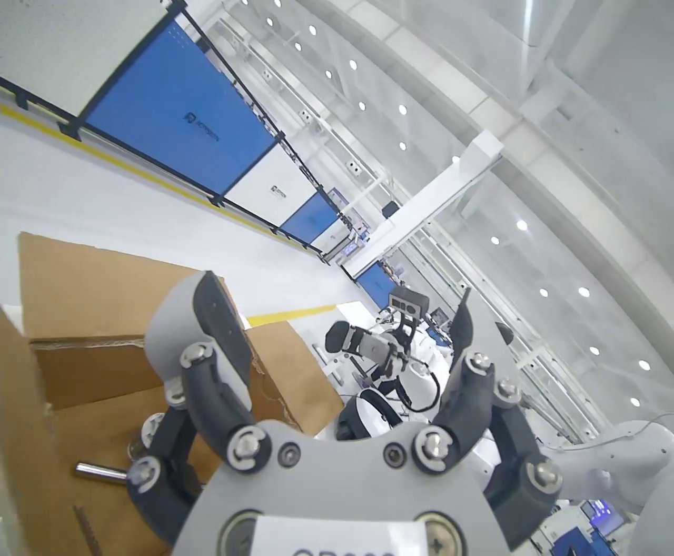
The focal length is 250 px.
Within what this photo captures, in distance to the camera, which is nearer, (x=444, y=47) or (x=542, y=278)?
(x=444, y=47)

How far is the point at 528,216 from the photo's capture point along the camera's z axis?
22.818 feet

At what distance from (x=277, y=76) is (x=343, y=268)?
21.881ft

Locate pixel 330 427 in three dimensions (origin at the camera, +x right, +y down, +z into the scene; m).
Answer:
(-0.091, 1.043, 1.732)

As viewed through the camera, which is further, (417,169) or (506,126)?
(417,169)

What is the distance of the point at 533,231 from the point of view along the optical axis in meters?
7.135

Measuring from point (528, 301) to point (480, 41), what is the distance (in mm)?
8037

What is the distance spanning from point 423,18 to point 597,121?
491.4cm

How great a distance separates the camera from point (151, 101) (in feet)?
5.548

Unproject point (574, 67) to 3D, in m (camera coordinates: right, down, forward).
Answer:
(4.513, -4.141, 4.315)

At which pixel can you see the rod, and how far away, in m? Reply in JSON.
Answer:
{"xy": [100, 470], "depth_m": 0.281}

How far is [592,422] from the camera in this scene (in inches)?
305.84

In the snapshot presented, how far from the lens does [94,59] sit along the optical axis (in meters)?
1.304

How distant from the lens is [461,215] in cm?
931.1

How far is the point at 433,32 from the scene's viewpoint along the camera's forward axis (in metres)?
6.108

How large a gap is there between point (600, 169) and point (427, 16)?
18.453 ft

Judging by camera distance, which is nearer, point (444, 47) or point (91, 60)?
point (91, 60)

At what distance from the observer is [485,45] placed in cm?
543.7
